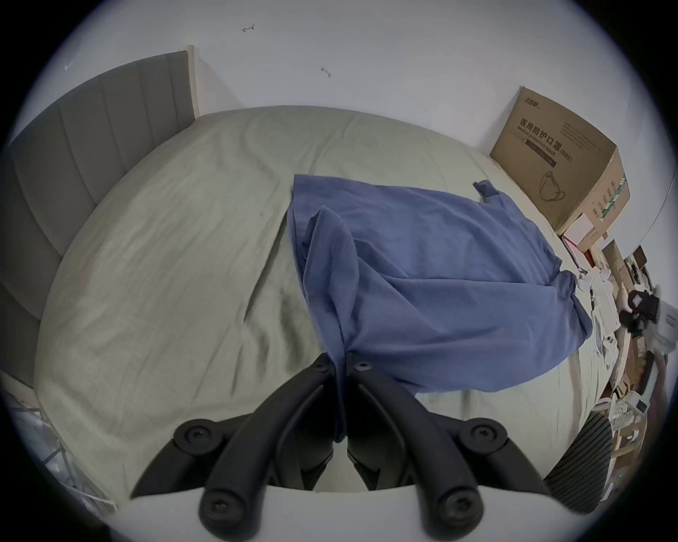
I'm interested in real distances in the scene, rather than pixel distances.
Measure how far the spot at (296, 302) and the spot at (468, 164) are from each other.

Approximately 703 millimeters

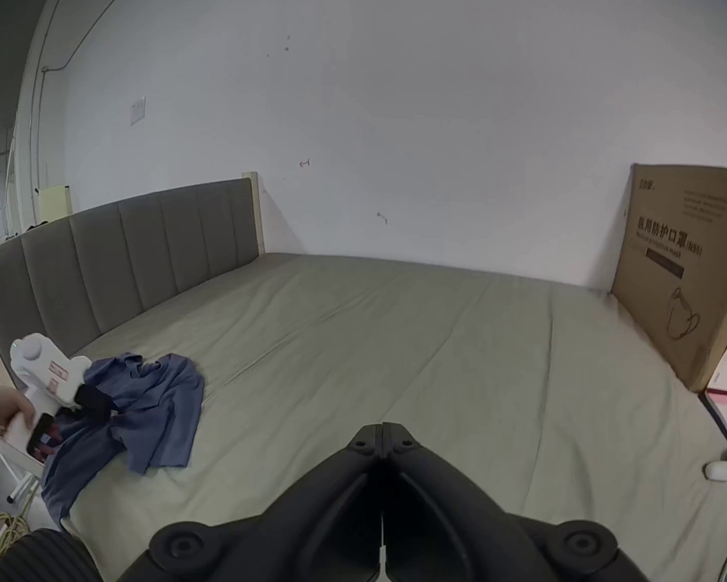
Measure how far the spot at (471, 437) and the spot at (424, 279) are from each other.

Approximately 618 millimeters

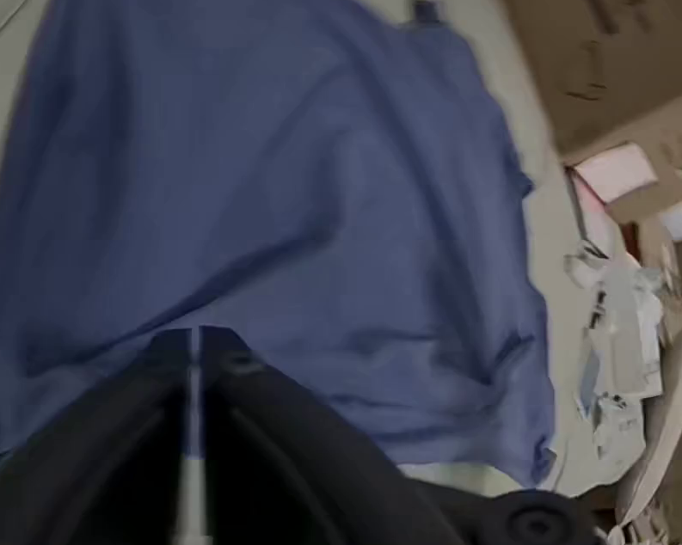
Measure how far the spot at (269, 325) and the spot at (66, 294) are from each other.

Approximately 130 millimeters

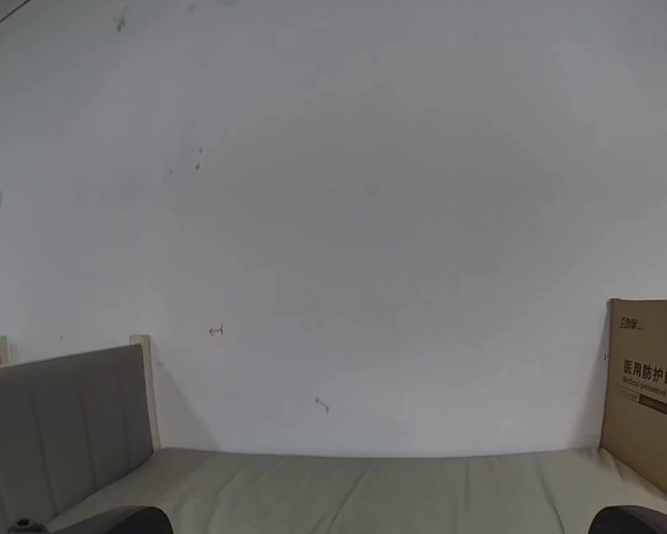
Measure how far the spot at (332, 451) and the spot at (402, 175) are from each other.

Approximately 867 millimeters

